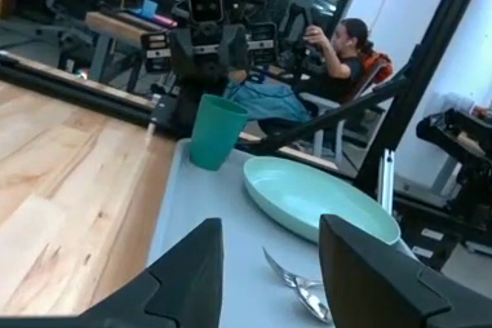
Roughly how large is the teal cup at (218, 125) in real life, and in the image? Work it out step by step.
Physical span ≈ 11.6 cm
Endpoints: (205, 169), (227, 100)
Span in pixels = √((227 − 205)² + (169 − 100)²) = 72 px
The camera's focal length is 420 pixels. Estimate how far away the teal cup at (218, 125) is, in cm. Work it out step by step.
Distance from the camera = focal length × physical span / span in pixels = 420 × 11.6 / 72 = 67.7 cm
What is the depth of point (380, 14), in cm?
459.3
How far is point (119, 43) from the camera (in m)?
1.99
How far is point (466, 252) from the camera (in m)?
3.60
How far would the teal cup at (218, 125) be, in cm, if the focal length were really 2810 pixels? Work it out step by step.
Distance from the camera = focal length × physical span / span in pixels = 2810 × 11.6 / 72 = 452.7 cm
